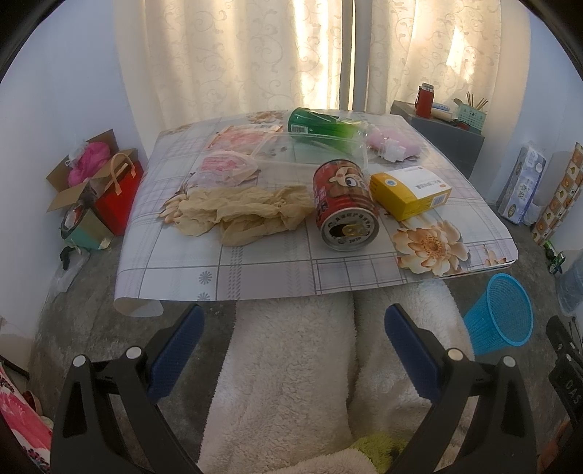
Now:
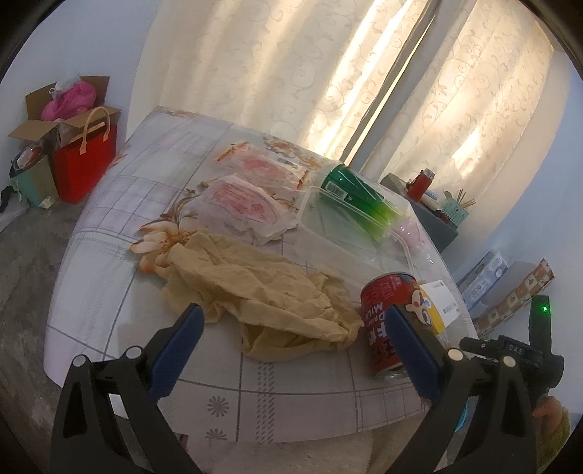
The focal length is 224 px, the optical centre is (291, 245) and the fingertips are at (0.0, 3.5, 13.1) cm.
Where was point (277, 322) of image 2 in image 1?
[227, 212]
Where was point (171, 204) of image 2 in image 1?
[181, 185]
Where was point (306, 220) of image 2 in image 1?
[277, 158]
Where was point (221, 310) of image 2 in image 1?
[208, 223]
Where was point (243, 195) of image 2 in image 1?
[220, 159]
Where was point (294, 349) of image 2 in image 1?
[250, 230]
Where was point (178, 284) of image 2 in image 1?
[185, 221]
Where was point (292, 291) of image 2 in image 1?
[251, 199]
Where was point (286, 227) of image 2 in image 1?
[254, 167]
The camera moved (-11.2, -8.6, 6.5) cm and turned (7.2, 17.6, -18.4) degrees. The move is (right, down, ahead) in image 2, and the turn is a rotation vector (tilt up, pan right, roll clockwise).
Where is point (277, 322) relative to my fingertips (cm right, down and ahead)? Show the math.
In image 1: (227, 212)
Lens distortion: small
With the camera's turn undone = (227, 212) rotated by (-7.2, -17.6, 18.4) degrees = (158, 205)
Parallax in x = 158 - 277 = -119 px
Pixels from centre = 158 - 291 = -133 px
Depth = (focal length * move right - pixels from centre * move ahead) / parallax = (224 * (-11.2) - (-133) * 6.5) / (-119) = (-2508.8 - (-864.5)) / (-119) = -1644.3 / (-119) = 13.8 cm
Right of the camera: about -0.9 cm
Down from the camera: about 5.0 cm
From the fingertips = (right, down, depth) - fingertips = (-0.9, 5.0, 13.8) - (0.0, 3.5, 13.1) = (-0.9, 1.5, 0.7) cm
Between the fingers? maybe
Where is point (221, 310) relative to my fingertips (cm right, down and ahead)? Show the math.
In image 1: (208, 223)
Lens distortion: small
With the camera's turn undone = (208, 223) rotated by (-7.2, -17.6, 18.4) degrees = (129, 208)
Parallax in y = 208 - 310 = -102 px
Pixels from centre = 208 - 245 = -37 px
Depth = (focal length * move down - pixels from centre * move ahead) / parallax = (224 * (-8.6) - (-37) * 6.5) / (-102) = (-1926.4 - (-240.5)) / (-102) = -1685.9 / (-102) = 16.5 cm
Right of the camera: about -5.5 cm
Down from the camera: about 5.1 cm
From the fingertips = (right, down, depth) - fingertips = (-5.5, 5.1, 16.5) - (0.0, 3.5, 13.1) = (-5.5, 1.6, 3.4) cm
Between the fingers? no
